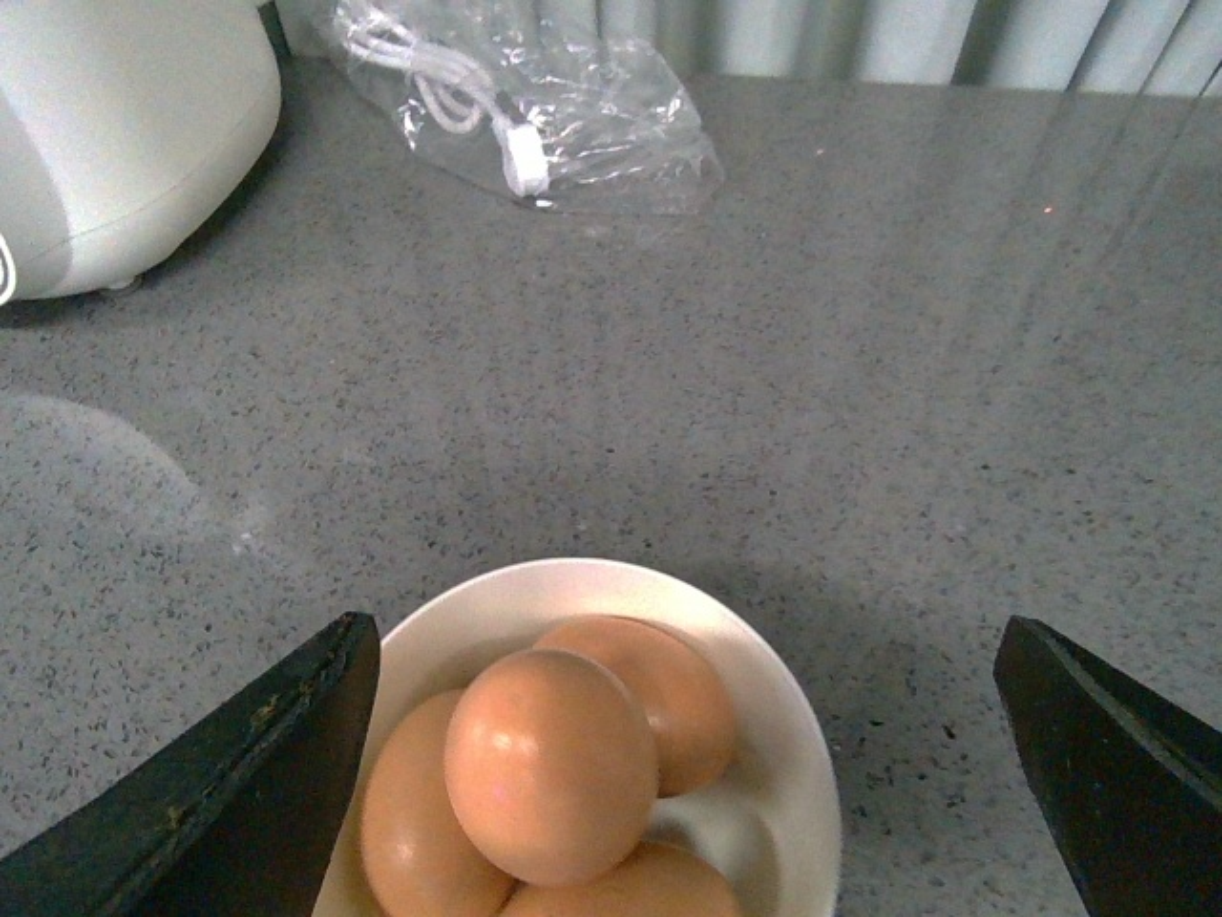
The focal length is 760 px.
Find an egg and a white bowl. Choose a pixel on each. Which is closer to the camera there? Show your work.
Egg: pixel (548, 744), depth ≈ 14.0 cm
White bowl: pixel (766, 822), depth ≈ 18.5 cm
Compare the depths: 14.0 < 18.5
Closer to the camera: egg
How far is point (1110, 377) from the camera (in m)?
0.311
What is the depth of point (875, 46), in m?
0.472
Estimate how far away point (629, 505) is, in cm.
27.2
